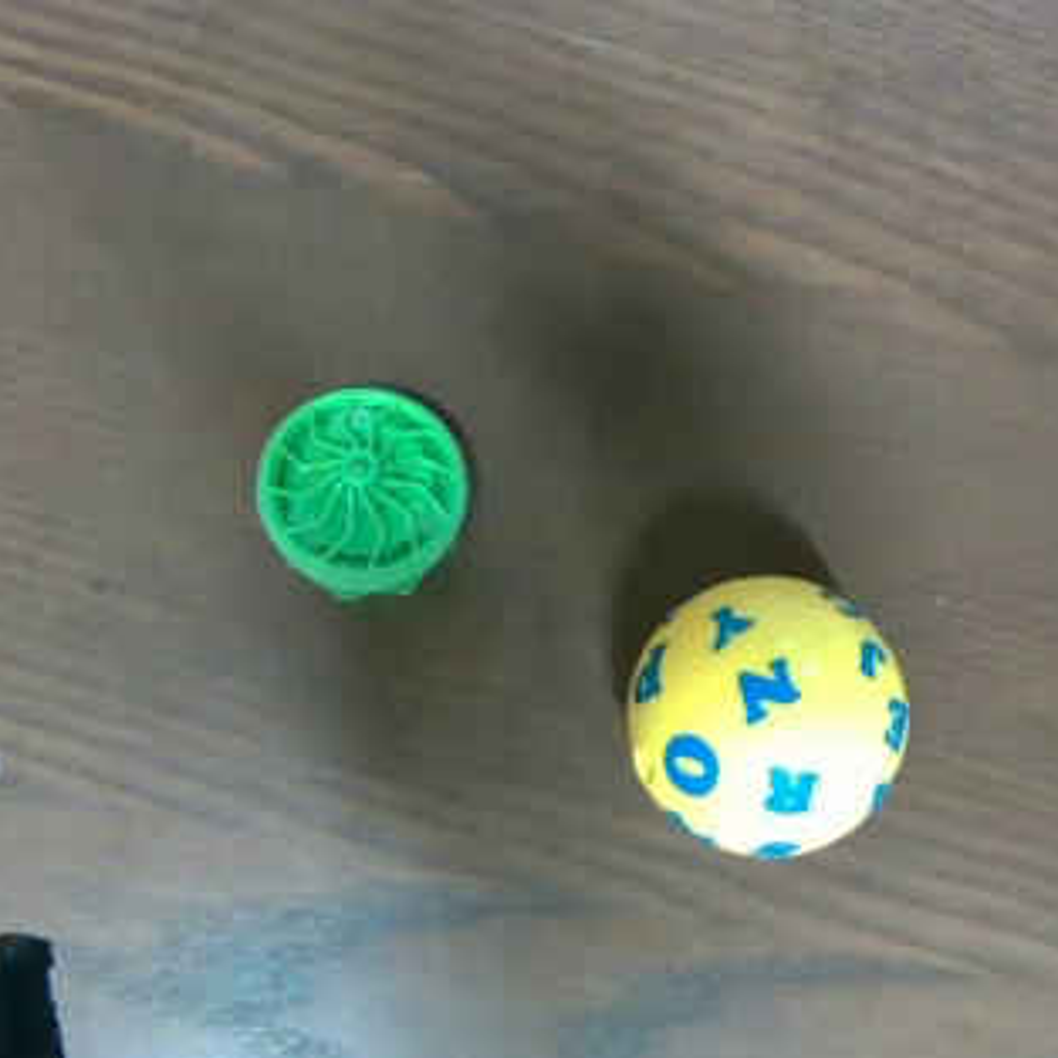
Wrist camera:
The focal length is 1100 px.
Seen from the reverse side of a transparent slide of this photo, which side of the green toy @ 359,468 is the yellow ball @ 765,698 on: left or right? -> Left
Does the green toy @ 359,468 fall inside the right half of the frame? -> No
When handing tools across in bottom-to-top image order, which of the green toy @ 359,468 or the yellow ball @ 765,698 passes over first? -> The yellow ball
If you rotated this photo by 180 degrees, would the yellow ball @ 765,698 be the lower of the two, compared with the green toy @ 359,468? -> No
